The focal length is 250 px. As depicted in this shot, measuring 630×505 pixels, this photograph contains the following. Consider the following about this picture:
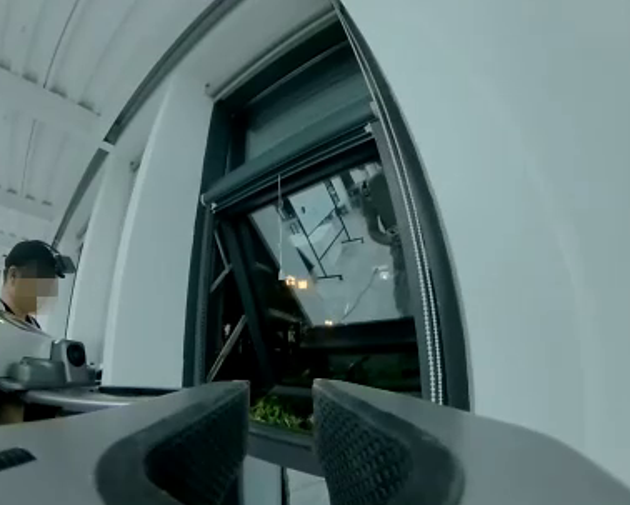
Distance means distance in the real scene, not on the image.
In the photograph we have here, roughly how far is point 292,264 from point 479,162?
1.00 m

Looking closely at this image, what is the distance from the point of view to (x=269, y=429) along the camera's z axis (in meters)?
0.54

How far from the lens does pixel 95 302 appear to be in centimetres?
111.1

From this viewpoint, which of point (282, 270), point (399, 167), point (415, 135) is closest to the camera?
point (415, 135)

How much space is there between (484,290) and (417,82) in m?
0.26

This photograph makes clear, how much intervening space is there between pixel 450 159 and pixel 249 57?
4.025 feet

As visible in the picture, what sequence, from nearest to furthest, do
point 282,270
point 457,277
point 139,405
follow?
1. point 139,405
2. point 457,277
3. point 282,270

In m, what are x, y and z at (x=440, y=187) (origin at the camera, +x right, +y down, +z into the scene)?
(0.123, -0.063, 0.234)

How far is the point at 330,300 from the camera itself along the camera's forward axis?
1139mm

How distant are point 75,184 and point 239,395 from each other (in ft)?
9.30

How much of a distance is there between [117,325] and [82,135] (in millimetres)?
1726

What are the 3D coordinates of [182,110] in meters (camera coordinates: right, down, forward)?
(-0.578, -0.650, 0.948)

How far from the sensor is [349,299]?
1103mm

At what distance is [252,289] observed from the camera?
1022 millimetres

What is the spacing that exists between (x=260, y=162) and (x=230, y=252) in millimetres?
380

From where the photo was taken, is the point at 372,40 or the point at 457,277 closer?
the point at 457,277

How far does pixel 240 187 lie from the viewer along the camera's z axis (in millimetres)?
859

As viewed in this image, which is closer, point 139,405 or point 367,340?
point 139,405

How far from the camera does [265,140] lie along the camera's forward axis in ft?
4.16

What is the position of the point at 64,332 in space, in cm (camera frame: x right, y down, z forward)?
(-267.1, 87.6, 183.7)

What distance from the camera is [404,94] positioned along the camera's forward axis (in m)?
0.28

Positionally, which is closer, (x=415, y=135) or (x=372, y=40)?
(x=415, y=135)

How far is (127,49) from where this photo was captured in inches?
39.46
